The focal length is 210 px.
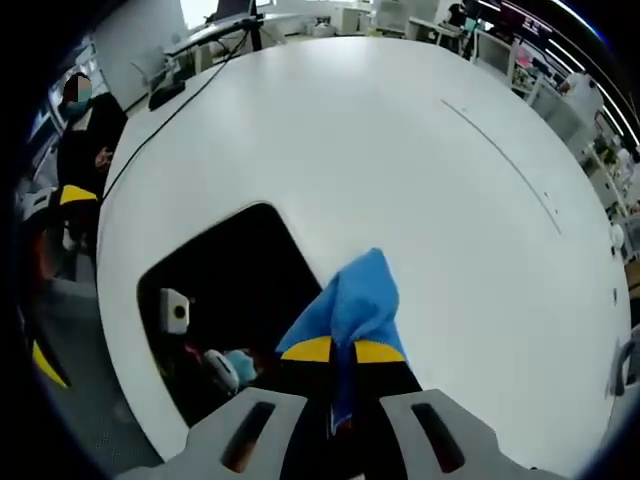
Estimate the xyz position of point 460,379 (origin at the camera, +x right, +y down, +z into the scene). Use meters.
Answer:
(0.101, 0.108, 0.118)

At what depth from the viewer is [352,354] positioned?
0.092 m

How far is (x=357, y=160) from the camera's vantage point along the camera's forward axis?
192 mm

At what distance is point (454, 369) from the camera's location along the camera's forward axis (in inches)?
4.80

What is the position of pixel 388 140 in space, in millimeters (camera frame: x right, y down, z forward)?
(61, -112, 206)

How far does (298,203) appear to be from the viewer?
171 millimetres

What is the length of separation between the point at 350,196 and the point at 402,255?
6.5 centimetres

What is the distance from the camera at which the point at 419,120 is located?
0.229 metres

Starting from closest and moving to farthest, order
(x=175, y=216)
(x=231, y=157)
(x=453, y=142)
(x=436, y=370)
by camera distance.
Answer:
1. (x=436, y=370)
2. (x=175, y=216)
3. (x=231, y=157)
4. (x=453, y=142)

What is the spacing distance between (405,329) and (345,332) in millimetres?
57

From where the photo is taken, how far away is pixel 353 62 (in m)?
0.310

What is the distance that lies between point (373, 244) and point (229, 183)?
0.468 ft

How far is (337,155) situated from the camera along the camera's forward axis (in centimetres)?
19.3

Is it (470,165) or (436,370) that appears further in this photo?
(470,165)

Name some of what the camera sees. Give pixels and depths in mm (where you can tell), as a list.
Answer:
- mirror (230,290)
- person (85,130)
- blue cloth (350,300): 111 mm

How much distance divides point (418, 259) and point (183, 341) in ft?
0.641

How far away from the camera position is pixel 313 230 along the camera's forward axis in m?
0.162

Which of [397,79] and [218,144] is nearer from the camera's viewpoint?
[218,144]
